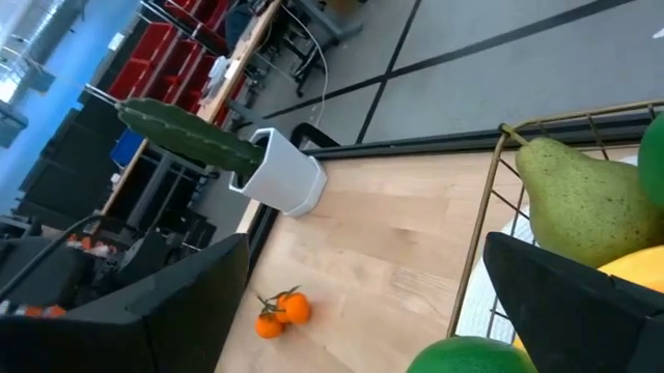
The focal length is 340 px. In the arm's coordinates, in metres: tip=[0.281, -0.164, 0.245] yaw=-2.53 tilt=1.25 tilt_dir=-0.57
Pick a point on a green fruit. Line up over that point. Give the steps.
Green fruit: at (462, 353)
Where the gripper would land: (617, 370)
Error right in the picture ~ -0.026 m
Error up in the picture ~ -0.012 m (as if seen from straight overhead; perspective puts the point's pixel above the landing spot)
Picture right, in the arm's axes = (cos(yaw), sin(yaw)) = (cos(-2.53), sin(-2.53)) = (-0.819, -0.574)
Picture up, in the arm's axes = (-sin(yaw), cos(yaw)) = (0.574, -0.819)
Move = error right * picture right + error up * picture up = -0.026 * (-0.819, -0.574) + (-0.012) * (0.574, -0.819) = (0.014, 0.025) m
New position = tip + move = (0.281, -0.164) + (0.014, 0.025) = (0.295, -0.139) m
Distance to move = sqrt(0.014**2 + 0.025**2) = 0.029 m
Lined up before the move (within 0.02 m)? 0.029 >= 0.02, so no
